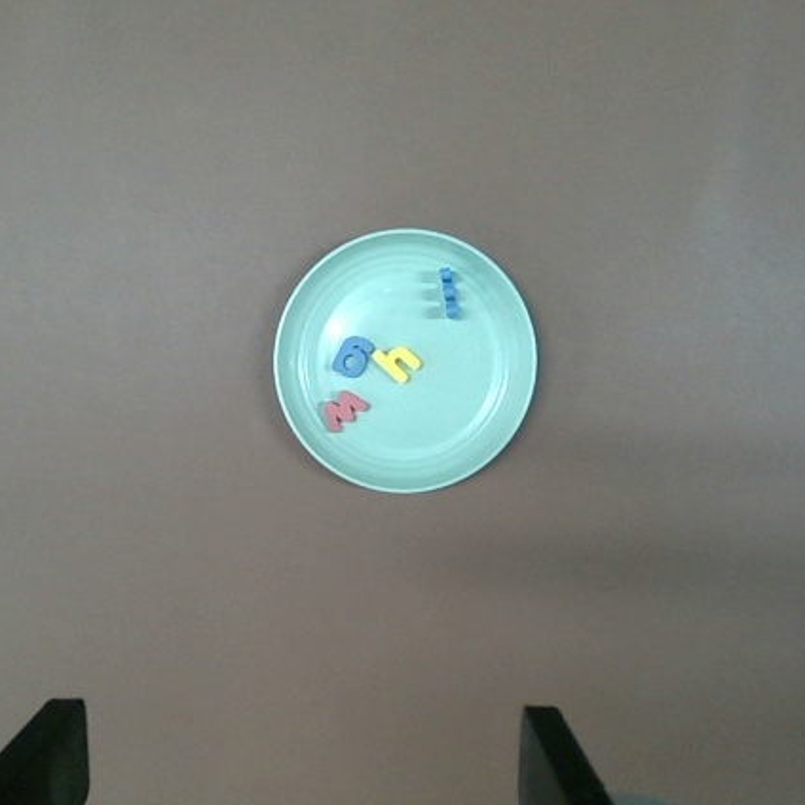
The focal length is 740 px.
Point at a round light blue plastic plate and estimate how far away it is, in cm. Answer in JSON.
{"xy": [431, 428], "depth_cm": 58.7}
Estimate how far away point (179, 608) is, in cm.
62.5
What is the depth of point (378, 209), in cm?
57.0
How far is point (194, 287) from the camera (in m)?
0.58
